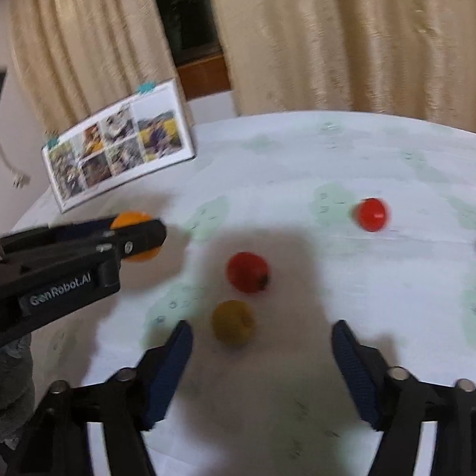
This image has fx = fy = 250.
Input: Measure how far the red tomato @ 247,271 and the small yellow fruit @ 232,322 are from each other. (in mm) No need to be exact.
Output: 35 millimeters
Input: Would a 51 millimeters slot accommodate the small yellow fruit @ 232,322 widthwise? Return a boolean.
Output: true
Input: What is the depth value of the red tomato @ 247,271, in mm? No need to be exact.
Output: 155 millimeters
